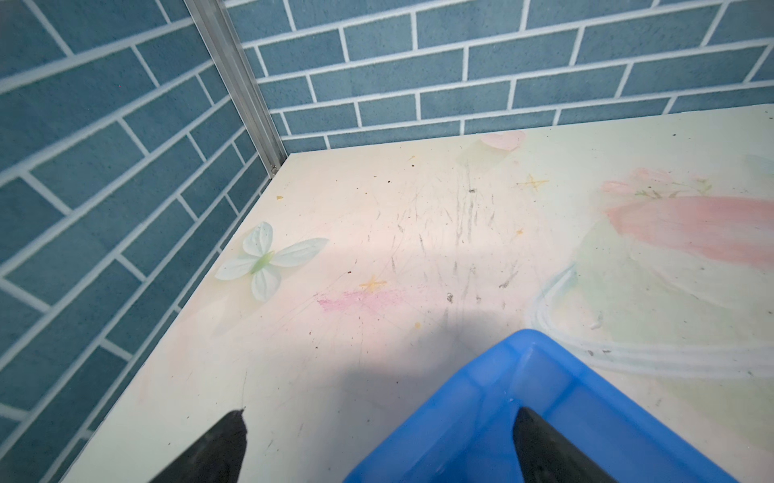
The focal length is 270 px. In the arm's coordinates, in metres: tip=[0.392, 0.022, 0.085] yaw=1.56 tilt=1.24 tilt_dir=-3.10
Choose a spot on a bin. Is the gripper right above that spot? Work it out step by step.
Bin: at (460, 417)
Where the gripper would land: (384, 436)
Gap right in the picture ≈ 0.032 m
Gap up in the picture ≈ 0.004 m
Picture right, in the arm's axes = (cos(yaw), sin(yaw)) = (cos(1.56), sin(1.56)) = (0.011, 1.000)
Picture up, in the arm's axes = (-sin(yaw), cos(yaw)) = (-1.000, 0.011)
Move = gap right × picture right + gap up × picture up = 0.032 × (0.011, 1.000) + 0.004 × (-1.000, 0.011) = (-0.004, 0.032) m
Goal = tip + move = (0.392, 0.022) + (-0.004, 0.032) = (0.388, 0.054) m
Length of the move = √((-0.004)² + 0.032²) = 0.032 m
Lined up (within 0.02 m)? 0.032 ≥ 0.02, so no
